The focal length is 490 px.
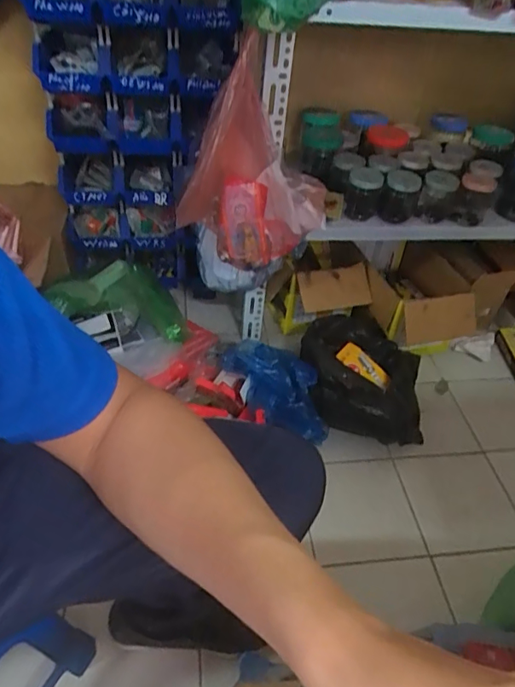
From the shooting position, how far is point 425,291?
1.173 meters

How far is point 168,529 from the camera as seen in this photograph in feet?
0.918

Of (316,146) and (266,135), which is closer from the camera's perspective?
(266,135)

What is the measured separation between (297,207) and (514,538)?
0.679 meters

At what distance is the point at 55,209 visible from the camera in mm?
1216

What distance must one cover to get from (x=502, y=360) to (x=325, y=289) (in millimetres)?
461

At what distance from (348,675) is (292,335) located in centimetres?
101.4

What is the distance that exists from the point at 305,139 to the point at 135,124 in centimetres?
36.0

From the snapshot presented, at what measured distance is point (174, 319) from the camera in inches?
39.01

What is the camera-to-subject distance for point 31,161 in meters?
1.134

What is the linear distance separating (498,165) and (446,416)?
1.742ft

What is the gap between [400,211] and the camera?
3.275 ft

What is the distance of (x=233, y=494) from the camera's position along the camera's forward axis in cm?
27.8

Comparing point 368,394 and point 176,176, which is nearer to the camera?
point 368,394

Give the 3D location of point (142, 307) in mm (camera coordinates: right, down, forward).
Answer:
(-241, -76, 1030)

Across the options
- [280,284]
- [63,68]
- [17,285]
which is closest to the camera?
[17,285]

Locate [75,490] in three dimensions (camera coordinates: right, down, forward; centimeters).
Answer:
(-14.7, 11.8, 39.5)

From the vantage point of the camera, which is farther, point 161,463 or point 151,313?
point 151,313

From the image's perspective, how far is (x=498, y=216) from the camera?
1016 millimetres

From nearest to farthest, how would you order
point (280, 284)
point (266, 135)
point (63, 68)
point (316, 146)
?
1. point (266, 135)
2. point (63, 68)
3. point (316, 146)
4. point (280, 284)

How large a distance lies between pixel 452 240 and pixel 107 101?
75.4cm

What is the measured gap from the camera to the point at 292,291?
1.086 meters

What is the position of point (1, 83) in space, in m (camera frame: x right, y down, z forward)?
(-0.544, -0.553, 1.041)
